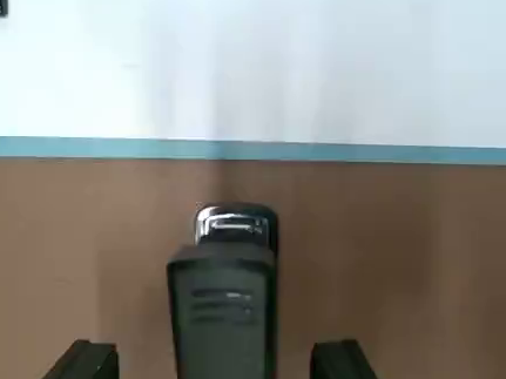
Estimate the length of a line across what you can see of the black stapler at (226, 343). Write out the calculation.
Real span ≈ 3.4 cm
Opposite edges: (174, 343), (276, 343)
Span in pixels = 276 − 174 = 102 px
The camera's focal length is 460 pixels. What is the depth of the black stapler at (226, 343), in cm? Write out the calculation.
Distance from the camera = focal length × real span ÷ span in pixels = 460 × 3.4 ÷ 102 = 15.3 cm
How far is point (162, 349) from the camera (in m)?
0.23
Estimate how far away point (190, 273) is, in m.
0.14
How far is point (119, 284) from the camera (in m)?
0.22
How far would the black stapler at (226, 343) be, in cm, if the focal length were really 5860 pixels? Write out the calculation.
Distance from the camera = focal length × real span ÷ span in pixels = 5860 × 3.4 ÷ 102 = 195.3 cm
